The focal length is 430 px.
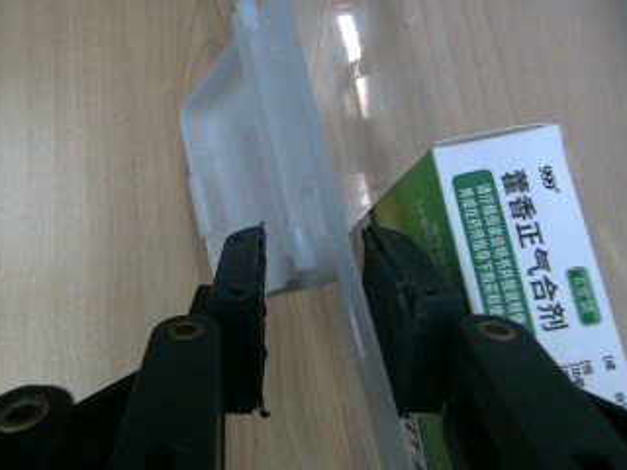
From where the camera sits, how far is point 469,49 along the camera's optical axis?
0.20 m

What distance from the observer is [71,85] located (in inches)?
7.42

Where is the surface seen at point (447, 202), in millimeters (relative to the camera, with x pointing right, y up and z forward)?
(28, 7, 92)

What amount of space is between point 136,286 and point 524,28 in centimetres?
21.4

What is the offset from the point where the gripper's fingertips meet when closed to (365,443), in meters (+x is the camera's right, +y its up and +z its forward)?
(0.021, -0.075, 0.059)

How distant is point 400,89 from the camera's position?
199 millimetres

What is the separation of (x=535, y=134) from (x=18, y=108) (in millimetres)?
208

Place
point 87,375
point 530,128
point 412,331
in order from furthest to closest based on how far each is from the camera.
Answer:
point 87,375 > point 530,128 > point 412,331

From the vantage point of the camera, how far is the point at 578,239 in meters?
0.09

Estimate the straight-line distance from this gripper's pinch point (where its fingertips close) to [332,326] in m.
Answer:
0.07

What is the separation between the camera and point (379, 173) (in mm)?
192

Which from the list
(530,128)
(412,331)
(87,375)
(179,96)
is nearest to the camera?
(412,331)

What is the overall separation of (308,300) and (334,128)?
0.256ft

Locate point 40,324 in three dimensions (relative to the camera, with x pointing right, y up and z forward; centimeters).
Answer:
(-11.6, -3.8, 17.0)

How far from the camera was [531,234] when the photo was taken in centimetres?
9.2

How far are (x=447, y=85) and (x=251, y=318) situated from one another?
0.549ft

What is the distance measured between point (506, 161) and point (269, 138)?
5.1 cm

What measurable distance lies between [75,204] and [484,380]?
17.9 centimetres

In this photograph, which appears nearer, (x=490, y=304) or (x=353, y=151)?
(x=490, y=304)

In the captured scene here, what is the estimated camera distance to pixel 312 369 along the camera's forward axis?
17.5cm

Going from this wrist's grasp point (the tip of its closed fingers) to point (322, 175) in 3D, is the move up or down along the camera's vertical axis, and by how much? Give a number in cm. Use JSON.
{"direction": "up", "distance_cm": 2.1}

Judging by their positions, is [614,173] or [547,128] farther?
[614,173]

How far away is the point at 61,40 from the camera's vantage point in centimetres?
19.2

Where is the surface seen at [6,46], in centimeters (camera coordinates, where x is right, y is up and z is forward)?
(-14.6, 9.0, 18.9)

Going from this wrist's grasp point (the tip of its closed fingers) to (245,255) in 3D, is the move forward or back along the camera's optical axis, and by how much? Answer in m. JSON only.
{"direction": "back", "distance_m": 0.021}

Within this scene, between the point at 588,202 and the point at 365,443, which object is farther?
the point at 588,202

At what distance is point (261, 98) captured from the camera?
92 millimetres
